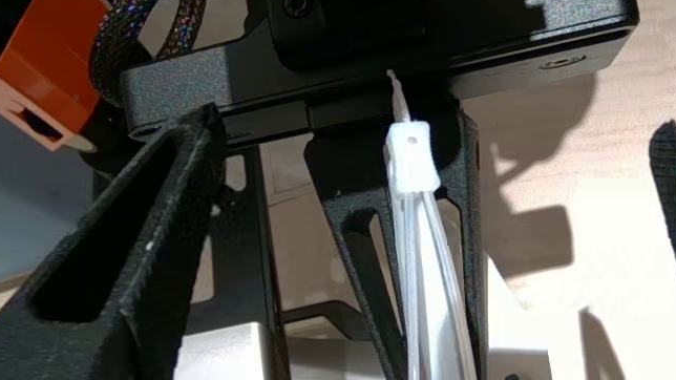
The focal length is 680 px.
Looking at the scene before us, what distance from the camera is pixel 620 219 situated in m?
0.325

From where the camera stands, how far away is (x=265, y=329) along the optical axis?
51.0 cm

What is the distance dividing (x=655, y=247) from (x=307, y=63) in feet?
0.748

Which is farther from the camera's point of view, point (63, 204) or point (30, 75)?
point (63, 204)

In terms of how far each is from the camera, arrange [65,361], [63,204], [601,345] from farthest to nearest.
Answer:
[63,204] → [601,345] → [65,361]

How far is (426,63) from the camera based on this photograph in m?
0.161

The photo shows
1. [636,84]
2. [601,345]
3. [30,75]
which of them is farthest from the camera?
[30,75]

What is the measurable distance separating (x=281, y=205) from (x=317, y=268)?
0.140 m

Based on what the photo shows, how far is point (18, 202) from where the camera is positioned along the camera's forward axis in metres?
1.109

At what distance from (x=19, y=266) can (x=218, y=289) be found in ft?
3.045

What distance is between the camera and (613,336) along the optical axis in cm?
30.9

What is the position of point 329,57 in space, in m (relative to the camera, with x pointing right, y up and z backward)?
(-0.002, 0.032, -0.163)

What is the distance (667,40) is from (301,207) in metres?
0.903

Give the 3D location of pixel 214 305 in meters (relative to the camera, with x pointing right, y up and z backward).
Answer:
(-0.092, -0.087, -0.526)

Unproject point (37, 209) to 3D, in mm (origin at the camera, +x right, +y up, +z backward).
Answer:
(-488, -30, -1139)

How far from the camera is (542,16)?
0.155 metres

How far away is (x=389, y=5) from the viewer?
157mm

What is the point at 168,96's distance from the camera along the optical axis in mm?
174

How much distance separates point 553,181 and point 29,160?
887 mm

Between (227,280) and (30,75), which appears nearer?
(30,75)

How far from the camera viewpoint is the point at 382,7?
0.157m

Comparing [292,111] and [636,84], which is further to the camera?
[636,84]
